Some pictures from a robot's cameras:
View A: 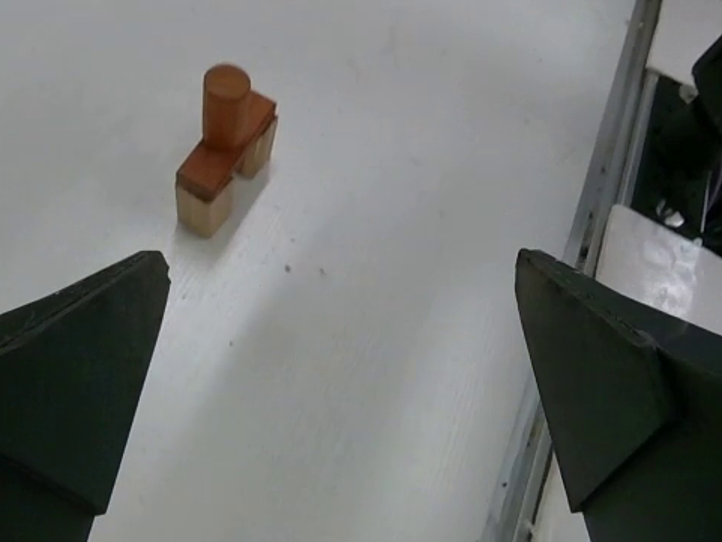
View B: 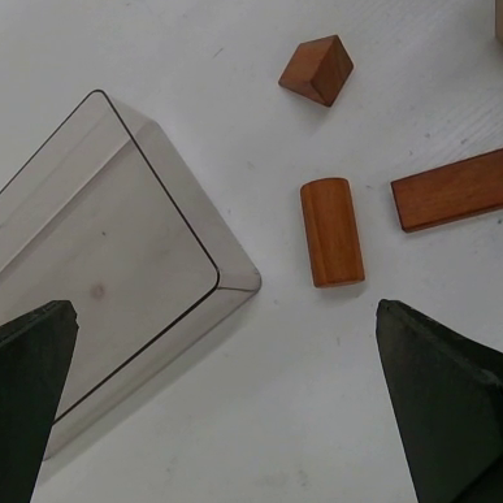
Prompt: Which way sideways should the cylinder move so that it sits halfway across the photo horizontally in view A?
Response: right

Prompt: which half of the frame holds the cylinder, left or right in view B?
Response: right

